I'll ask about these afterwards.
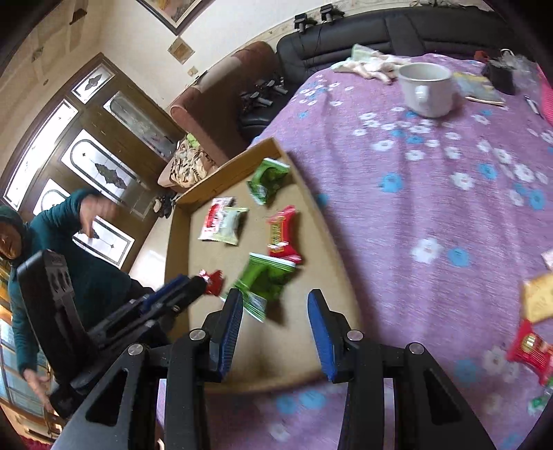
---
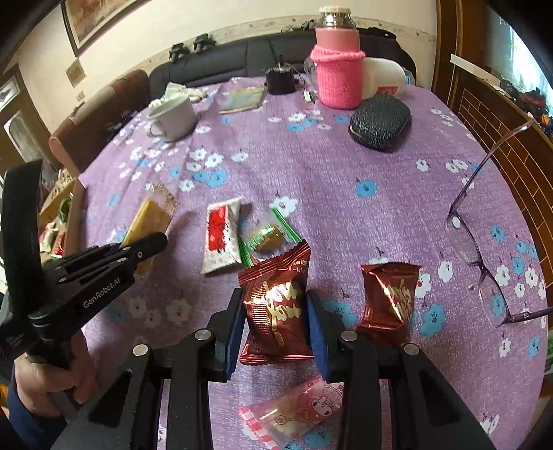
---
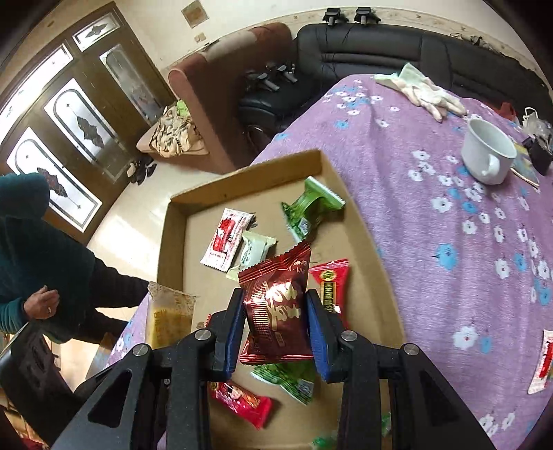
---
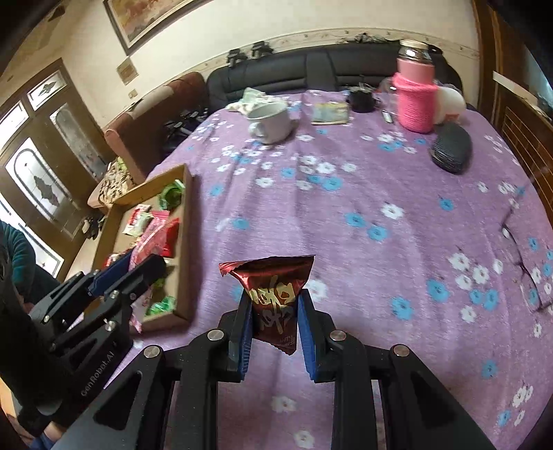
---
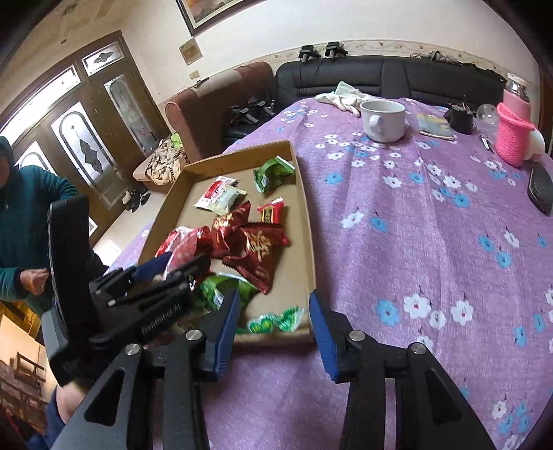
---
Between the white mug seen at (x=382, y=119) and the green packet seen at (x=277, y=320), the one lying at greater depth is the white mug.
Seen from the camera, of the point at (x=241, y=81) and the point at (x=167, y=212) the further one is the point at (x=241, y=81).
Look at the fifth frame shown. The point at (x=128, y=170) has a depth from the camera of 2437 millimetres.
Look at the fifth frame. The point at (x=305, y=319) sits 158 millimetres from the camera.
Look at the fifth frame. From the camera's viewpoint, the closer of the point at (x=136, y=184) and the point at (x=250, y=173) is the point at (x=250, y=173).
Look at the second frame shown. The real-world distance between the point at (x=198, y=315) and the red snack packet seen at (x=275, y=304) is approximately 90 millimetres.
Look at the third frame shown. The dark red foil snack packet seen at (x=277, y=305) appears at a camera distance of 100 millimetres.
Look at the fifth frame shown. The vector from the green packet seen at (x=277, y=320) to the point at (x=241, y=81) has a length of 1646 millimetres.
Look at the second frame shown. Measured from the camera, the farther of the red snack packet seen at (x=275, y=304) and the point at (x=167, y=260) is the point at (x=167, y=260).
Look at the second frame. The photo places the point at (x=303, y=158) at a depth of 233 millimetres.
